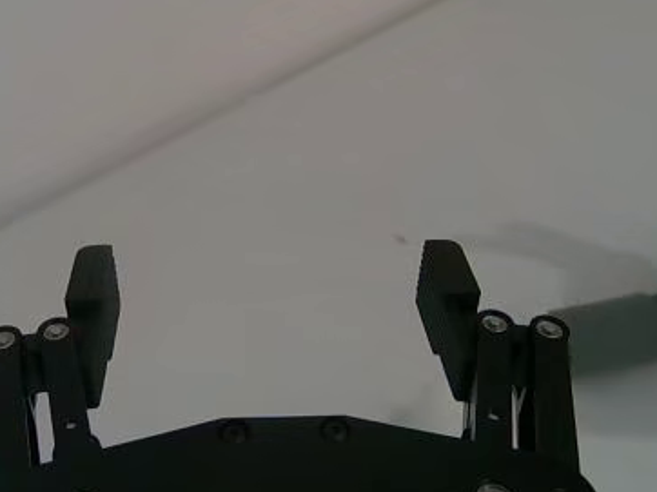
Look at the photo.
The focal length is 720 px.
(1) Where along the depth axis is the point at [345, 269], counting from the camera? Answer in a sentence.
Solution: Relative to the camera, the point at [345, 269] sits at a depth of 417 mm.
(2) the depth at the point at [360, 432]? Answer in a sentence.
Solution: The range from the camera to the point at [360, 432] is 116 mm.
(3) Which is closer to where the photo was taken from, the point at [19, 420] or the point at [314, 344]? Answer in a sentence.
Solution: Of the point at [19, 420] and the point at [314, 344], the one in front from the camera's view is the point at [19, 420].
(4) Compute the depth of the point at [416, 447] in camera coordinates. Answer in a sentence.
Solution: The distance from the camera to the point at [416, 447] comes out to 114 mm.
(5) What's the depth of the point at [627, 253] in this frame? Answer in a sentence.
Solution: The depth of the point at [627, 253] is 397 mm.
(6) How far does the point at [561, 414] lie from the point of view of this shot? Answer in a sentence.
Solution: Relative to the camera, the point at [561, 414] sits at a depth of 138 mm.
